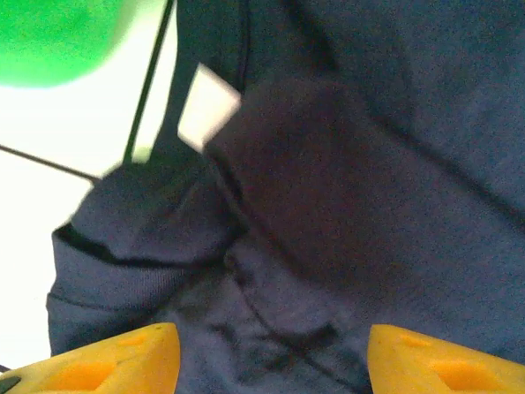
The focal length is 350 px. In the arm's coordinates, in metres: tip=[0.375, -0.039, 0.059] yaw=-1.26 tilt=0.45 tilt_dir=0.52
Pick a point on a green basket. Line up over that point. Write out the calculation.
Green basket: at (42, 41)
Going straight down, the gripper lands at: (282, 299)
Error right in the image ≈ -0.080 m
Error up in the image ≈ 0.092 m
Image right, in the arm's axes = (cos(yaw), sin(yaw)) = (cos(-1.26), sin(-1.26)) = (0.306, -0.952)
Image up, in the arm's axes = (-sin(yaw), cos(yaw)) = (0.952, 0.306)
Move = error right × image right + error up × image up = -0.080 × (0.306, -0.952) + 0.092 × (0.952, 0.306) = (0.063, 0.104) m
Target = tip + move = (0.375, -0.039) + (0.063, 0.104) = (0.438, 0.065) m
Length of the move = √(0.063² + 0.104²) = 0.122 m
Already lined up (within 0.02 m)? 0.122 ≥ 0.02, so no
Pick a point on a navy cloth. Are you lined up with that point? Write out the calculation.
Navy cloth: at (371, 190)
Going straight down, the gripper lands at: (282, 299)
Error right in the image ≈ 0.034 m
Error up in the image ≈ 0.041 m
Image right, in the arm's axes = (cos(yaw), sin(yaw)) = (cos(-1.26), sin(-1.26)) = (0.306, -0.952)
Image up, in the arm's axes = (-sin(yaw), cos(yaw)) = (0.952, 0.306)
Move = error right × image right + error up × image up = 0.034 × (0.306, -0.952) + 0.041 × (0.952, 0.306) = (0.049, -0.020) m
Target = tip + move = (0.375, -0.039) + (0.049, -0.020) = (0.424, -0.059) m
Length of the move = √(0.049² + (-0.020)²) = 0.053 m
Lined up (within 0.02 m)? 0.053 ≥ 0.02, so no
